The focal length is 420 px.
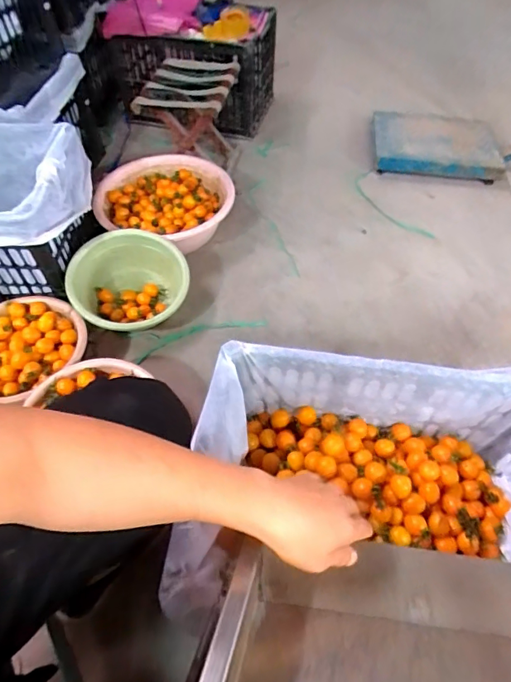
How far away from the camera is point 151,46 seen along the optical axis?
1.378 m

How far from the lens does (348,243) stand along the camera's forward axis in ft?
3.921

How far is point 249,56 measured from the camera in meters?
1.374

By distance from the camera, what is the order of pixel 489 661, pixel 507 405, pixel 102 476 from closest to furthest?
pixel 102 476
pixel 489 661
pixel 507 405

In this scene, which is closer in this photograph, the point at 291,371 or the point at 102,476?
the point at 102,476

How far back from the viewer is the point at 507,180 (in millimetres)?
1301

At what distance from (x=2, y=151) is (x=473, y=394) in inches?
45.61

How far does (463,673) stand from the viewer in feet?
1.190

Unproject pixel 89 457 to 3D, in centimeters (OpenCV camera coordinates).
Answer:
(-12.1, 8.5, 30.9)

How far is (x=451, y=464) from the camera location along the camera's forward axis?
65.3cm

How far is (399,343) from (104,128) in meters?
1.242

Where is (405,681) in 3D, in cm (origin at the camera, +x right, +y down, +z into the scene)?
(12.6, 28.5, 35.6)

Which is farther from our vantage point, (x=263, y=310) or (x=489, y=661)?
(x=263, y=310)

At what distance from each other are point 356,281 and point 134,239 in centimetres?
57.1

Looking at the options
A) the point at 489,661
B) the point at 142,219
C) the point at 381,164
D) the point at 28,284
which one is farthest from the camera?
the point at 381,164

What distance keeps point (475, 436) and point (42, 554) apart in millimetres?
655

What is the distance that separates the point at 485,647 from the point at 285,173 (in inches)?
51.11

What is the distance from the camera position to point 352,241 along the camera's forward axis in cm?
119.9

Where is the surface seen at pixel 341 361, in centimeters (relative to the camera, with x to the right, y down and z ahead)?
(12.4, 2.9, 61.2)

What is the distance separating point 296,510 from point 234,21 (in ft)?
5.074

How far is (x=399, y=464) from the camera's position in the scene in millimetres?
633

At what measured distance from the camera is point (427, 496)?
2.054 ft

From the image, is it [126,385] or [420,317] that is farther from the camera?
[420,317]
